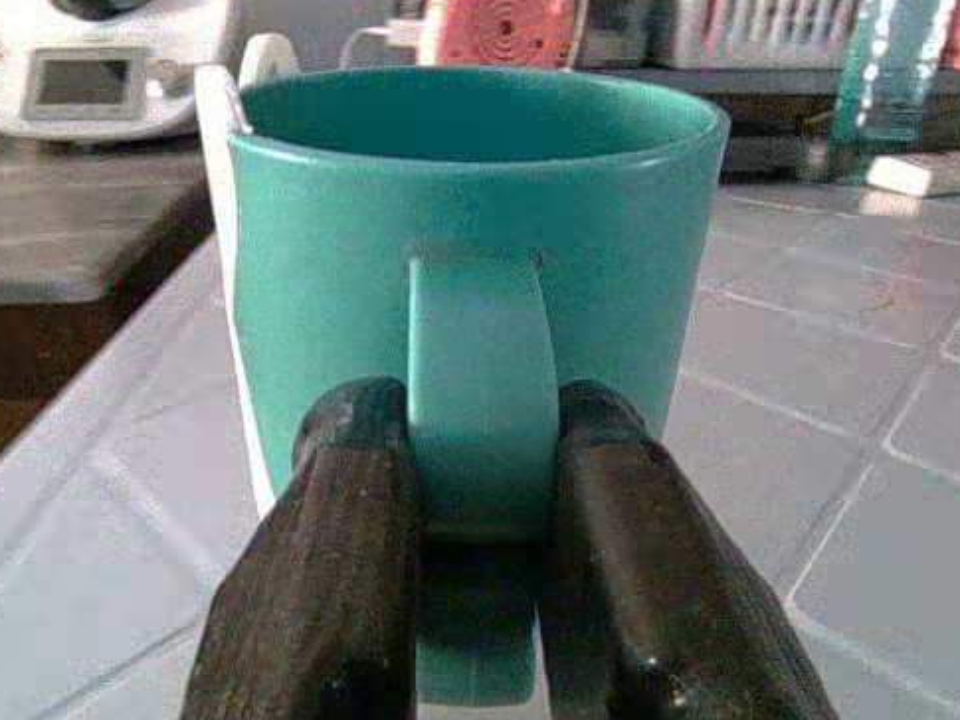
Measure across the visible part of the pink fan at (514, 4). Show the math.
Physical size: about 12.9 cm
Endpoints: (427, 2), (575, 6)
Size in pixels = sqrt((575 - 427)^2 + (6 - 2)^2) = 148 px
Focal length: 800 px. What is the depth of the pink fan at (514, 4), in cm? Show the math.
Distance from the camera = focal length * physical size / size in pixels = 800 * 12.9 / 148 = 69.7 cm
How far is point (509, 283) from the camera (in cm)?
9.1
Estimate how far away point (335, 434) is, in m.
0.079
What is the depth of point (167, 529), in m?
0.236
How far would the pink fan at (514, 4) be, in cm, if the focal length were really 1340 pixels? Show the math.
Distance from the camera = focal length * physical size / size in pixels = 1340 * 12.9 / 148 = 116.8 cm
